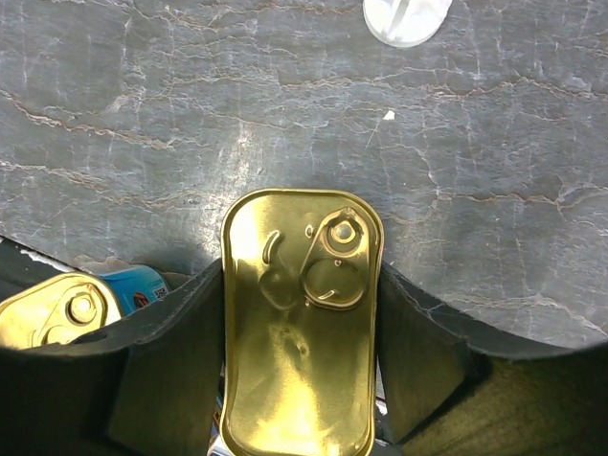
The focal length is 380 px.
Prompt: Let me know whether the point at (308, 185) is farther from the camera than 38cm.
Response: No.

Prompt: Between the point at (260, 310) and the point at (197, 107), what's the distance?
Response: It comes to 10.4cm.

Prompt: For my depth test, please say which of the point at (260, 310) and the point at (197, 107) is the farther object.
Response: The point at (197, 107), by depth.

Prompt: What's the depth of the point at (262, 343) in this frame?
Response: I'd estimate 12.5cm.

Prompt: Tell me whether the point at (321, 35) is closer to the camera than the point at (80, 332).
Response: No.

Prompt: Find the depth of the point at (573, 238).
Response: About 16.5cm.

